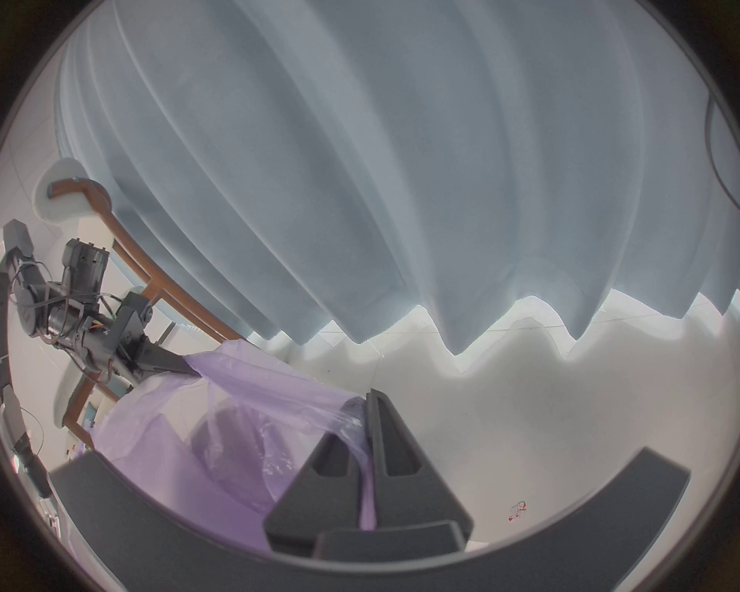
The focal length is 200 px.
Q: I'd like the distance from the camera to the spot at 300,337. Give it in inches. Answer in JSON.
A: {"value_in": 18.9}
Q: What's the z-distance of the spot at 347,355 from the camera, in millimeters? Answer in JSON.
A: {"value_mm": 400}
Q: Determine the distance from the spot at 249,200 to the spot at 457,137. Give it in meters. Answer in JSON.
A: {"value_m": 0.247}
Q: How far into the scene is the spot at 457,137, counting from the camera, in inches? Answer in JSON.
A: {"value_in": 5.5}
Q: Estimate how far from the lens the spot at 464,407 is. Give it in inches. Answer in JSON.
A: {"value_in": 10.5}
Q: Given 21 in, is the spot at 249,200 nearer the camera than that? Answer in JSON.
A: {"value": true}
